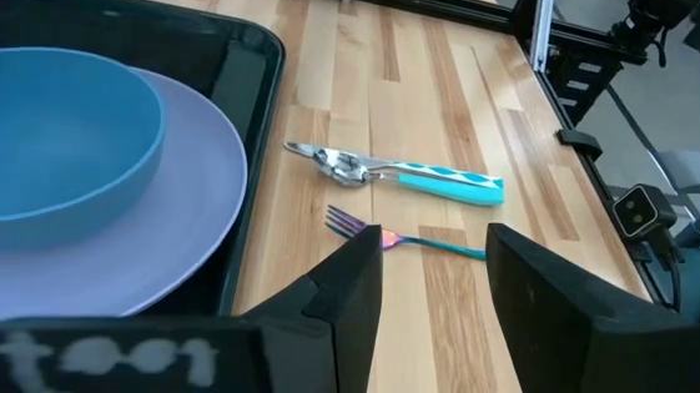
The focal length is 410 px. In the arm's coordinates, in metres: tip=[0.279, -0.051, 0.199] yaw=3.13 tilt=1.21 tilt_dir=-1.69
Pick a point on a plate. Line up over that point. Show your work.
Plate: at (104, 276)
Where the gripper would land: below the picture
Offset right in the picture ≈ -0.162 m
Offset up in the picture ≈ 0.082 m
Picture right, in the arm's axes = (cos(yaw), sin(yaw)) = (cos(3.13), sin(3.13)) = (-1.000, 0.012)
Picture up, in the arm's axes = (-sin(yaw), cos(yaw)) = (-0.012, -1.000)
Move = offset right × picture right + offset up × picture up = -0.162 × (-1.000, 0.012) + 0.082 × (-0.012, -1.000) = (0.161, -0.084) m
Goal = tip + move = (0.279, -0.051) + (0.161, -0.084) = (0.440, -0.135) m
Length of the move = √(0.161² + (-0.084)²) = 0.182 m
Lined up before moving (within 0.02 m)? 0.182 ≥ 0.02, so no
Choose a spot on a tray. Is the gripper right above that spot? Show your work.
Tray: at (220, 54)
Where the gripper would land: below the picture
Offset right in the picture ≈ -0.182 m
Offset up in the picture ≈ 0.372 m
Picture right, in the arm's axes = (cos(yaw), sin(yaw)) = (cos(3.13), sin(3.13)) = (-1.000, 0.012)
Picture up, in the arm's axes = (-sin(yaw), cos(yaw)) = (-0.012, -1.000)
Move = offset right × picture right + offset up × picture up = -0.182 × (-1.000, 0.012) + 0.372 × (-0.012, -1.000) = (0.178, -0.374) m
Goal = tip + move = (0.279, -0.051) + (0.178, -0.374) = (0.457, -0.425) m
Length of the move = √(0.178² + (-0.374)²) = 0.414 m
Lined up (within 0.02 m)? 0.414 ≥ 0.02, so no
